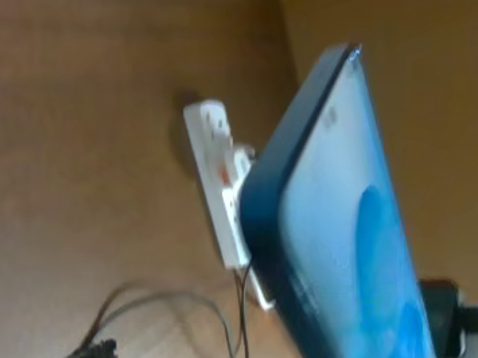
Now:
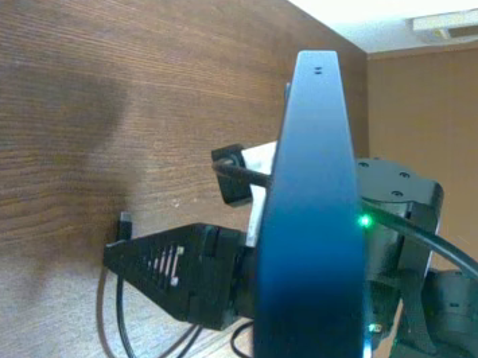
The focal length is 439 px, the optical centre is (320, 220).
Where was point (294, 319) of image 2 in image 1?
moved
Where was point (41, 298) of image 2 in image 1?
out of view
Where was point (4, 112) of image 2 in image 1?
out of view
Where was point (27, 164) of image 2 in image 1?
out of view
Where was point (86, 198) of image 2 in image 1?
out of view
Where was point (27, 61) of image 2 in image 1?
out of view
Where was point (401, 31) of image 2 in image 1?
out of view
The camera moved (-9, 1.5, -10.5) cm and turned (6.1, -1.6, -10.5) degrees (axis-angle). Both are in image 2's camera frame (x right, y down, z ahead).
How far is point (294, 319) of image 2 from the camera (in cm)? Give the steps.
Match in image 1: it moved, so can't triangulate
Estimated depth ≈ 5.7 cm
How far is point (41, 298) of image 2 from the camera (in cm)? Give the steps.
Match in image 1: out of view, so can't triangulate
Estimated depth ≈ 28.3 cm
